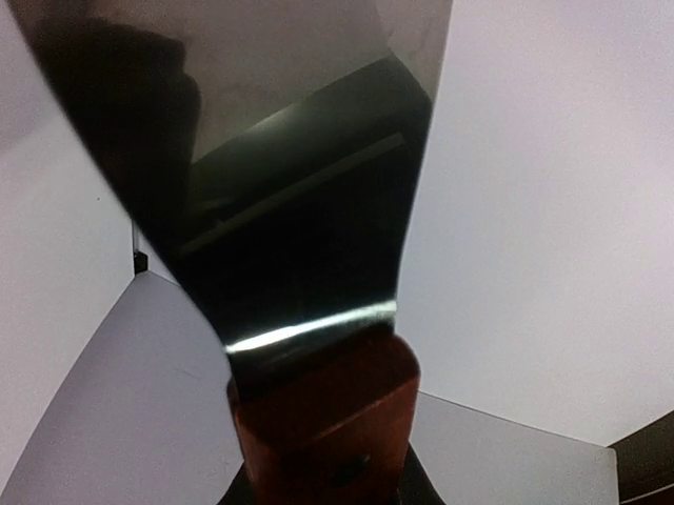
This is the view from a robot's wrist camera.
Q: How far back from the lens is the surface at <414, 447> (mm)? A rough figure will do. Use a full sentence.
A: Relative to the camera, the surface at <414, 447> sits at a depth of 421 mm.
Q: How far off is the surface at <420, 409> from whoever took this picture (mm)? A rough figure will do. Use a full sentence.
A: In camera coordinates, the surface at <420, 409> has a depth of 461 mm.
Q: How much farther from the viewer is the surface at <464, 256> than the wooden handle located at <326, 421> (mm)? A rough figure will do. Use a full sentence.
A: The depth of the surface at <464, 256> exceeds that of the wooden handle located at <326, 421> by 245 mm.
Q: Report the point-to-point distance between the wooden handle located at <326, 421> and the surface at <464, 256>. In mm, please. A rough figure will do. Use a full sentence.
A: The Euclidean distance from the wooden handle located at <326, 421> to the surface at <464, 256> measures 273 mm.
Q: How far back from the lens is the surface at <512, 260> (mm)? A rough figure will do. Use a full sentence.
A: The camera is separated from the surface at <512, 260> by 287 mm.
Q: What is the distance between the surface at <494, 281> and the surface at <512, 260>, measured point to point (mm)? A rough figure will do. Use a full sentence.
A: The distance separating the surface at <494, 281> and the surface at <512, 260> is roughly 29 mm.
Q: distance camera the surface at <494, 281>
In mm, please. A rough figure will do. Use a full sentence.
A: The surface at <494, 281> lies at roughly 307 mm from the camera.
